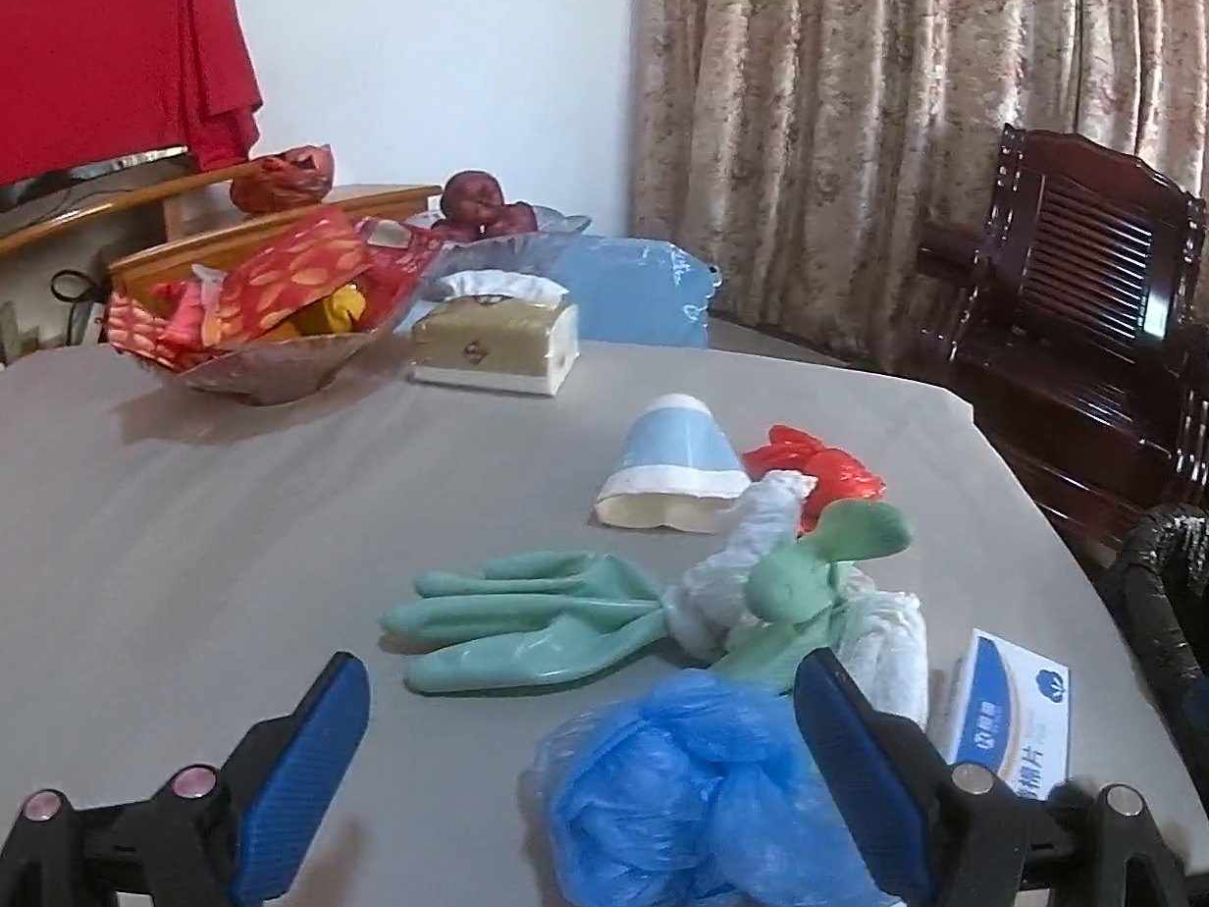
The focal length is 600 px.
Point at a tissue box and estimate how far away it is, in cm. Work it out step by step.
Pixel: (491, 343)
Edges: (489, 388), (499, 297)
Size in the image = sqrt((499 - 489)^2 + (388 - 297)^2) = 92 px
True size ≈ 7.2 cm
Depth = focal length * true size / size in the image = 600 * 7.2 / 92 = 47.0 cm
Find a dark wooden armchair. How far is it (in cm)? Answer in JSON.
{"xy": [1074, 346], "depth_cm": 123.2}
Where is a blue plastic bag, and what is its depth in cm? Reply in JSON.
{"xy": [687, 799], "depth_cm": 14.5}
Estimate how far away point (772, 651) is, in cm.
20.1
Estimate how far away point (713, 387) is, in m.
0.48
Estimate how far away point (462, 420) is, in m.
0.42
